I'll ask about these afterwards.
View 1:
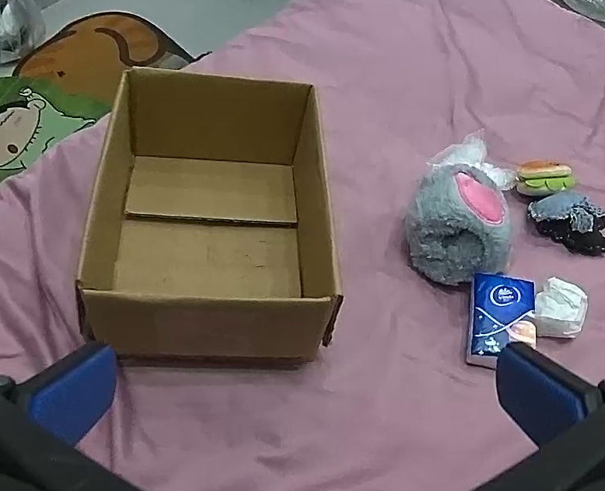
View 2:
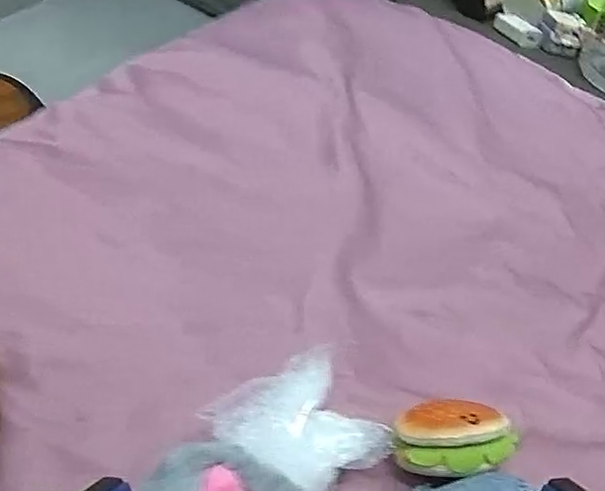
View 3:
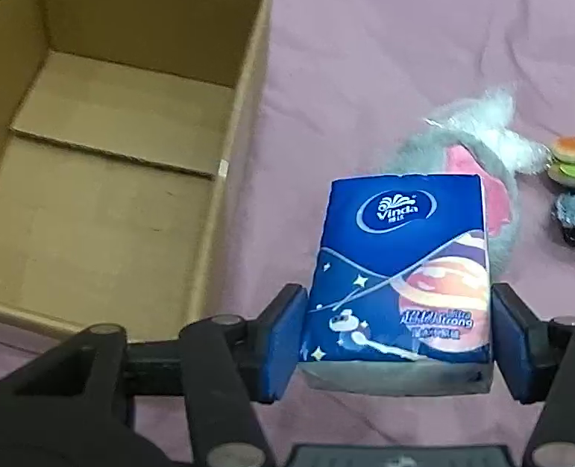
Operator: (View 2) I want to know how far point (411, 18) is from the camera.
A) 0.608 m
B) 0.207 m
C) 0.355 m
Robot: A
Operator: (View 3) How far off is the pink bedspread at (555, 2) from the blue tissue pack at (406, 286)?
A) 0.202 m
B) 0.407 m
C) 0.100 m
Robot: B
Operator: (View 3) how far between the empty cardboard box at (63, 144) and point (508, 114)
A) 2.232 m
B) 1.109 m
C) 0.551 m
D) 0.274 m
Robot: D
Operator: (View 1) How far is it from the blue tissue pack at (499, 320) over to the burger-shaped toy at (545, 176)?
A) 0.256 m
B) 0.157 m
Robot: B
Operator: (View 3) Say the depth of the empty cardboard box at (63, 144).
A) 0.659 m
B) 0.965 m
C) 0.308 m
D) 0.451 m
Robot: C
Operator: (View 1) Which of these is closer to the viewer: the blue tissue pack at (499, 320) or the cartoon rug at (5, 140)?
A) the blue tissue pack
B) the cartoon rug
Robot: A
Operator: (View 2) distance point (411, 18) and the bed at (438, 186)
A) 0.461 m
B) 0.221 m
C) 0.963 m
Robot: B
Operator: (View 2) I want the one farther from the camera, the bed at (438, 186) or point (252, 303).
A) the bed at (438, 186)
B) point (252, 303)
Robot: A
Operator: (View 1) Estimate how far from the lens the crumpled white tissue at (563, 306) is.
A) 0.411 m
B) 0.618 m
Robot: A
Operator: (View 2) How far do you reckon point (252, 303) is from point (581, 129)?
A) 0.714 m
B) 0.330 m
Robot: B
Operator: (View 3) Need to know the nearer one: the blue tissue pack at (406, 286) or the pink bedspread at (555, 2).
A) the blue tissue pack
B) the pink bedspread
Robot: A
